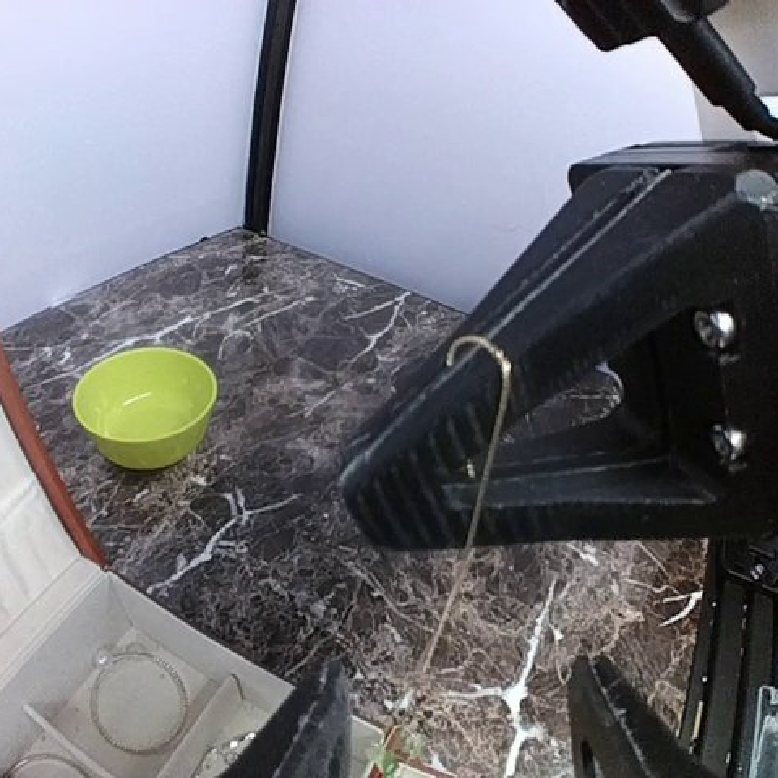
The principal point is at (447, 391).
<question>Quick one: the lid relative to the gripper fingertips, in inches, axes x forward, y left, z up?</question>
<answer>4.5, 8.3, -0.5</answer>
